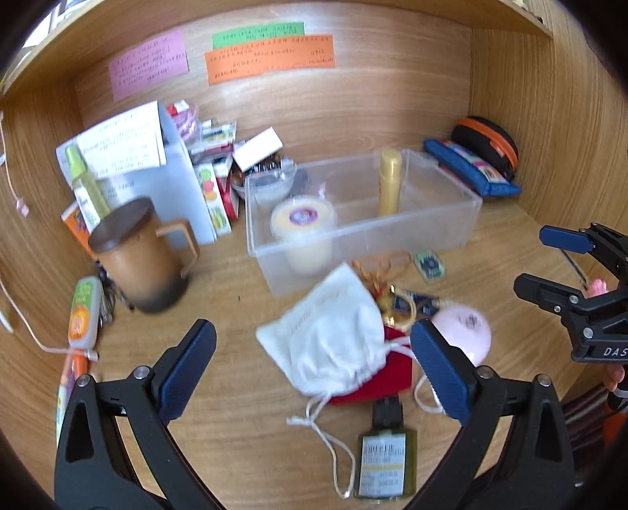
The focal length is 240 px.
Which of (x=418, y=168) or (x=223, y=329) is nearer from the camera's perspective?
(x=223, y=329)

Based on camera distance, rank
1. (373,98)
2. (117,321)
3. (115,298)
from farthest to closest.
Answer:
(373,98)
(115,298)
(117,321)

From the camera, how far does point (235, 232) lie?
1.118 feet

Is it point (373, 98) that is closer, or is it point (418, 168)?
point (418, 168)

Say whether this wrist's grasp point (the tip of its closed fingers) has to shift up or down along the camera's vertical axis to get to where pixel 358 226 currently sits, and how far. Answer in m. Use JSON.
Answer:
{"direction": "up", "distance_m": 0.059}

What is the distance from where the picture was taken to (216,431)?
0.15 m

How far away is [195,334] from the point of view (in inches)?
3.47

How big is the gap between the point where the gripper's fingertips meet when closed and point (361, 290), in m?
0.07

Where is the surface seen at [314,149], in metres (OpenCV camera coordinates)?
(0.000, -0.188, 0.408)

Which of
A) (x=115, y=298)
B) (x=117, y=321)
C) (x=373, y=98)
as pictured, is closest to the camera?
(x=117, y=321)

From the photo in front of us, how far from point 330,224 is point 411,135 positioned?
34.5 cm

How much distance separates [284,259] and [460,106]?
51.0 cm

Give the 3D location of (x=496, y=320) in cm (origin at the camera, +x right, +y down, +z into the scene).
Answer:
(19.3, 7.0, 19.5)

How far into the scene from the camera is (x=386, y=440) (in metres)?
0.11

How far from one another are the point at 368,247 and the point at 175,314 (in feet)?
0.74

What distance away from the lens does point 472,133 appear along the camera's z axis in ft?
1.13

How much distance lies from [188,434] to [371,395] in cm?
15.7

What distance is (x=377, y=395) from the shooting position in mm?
140

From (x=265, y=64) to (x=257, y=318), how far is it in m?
0.37

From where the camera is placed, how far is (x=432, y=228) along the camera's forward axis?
9.20 inches

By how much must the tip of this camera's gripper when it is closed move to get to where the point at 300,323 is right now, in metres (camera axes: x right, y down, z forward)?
(-0.011, 0.020, 0.053)

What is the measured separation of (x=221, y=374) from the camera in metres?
0.19

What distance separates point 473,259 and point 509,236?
10.8 centimetres

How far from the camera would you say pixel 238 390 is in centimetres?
17.6

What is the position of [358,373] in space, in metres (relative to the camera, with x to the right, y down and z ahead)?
(0.030, 0.082, 0.149)

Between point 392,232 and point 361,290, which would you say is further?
point 392,232

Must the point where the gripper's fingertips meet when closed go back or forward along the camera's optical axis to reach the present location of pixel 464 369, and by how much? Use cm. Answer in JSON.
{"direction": "back", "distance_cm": 6.7}
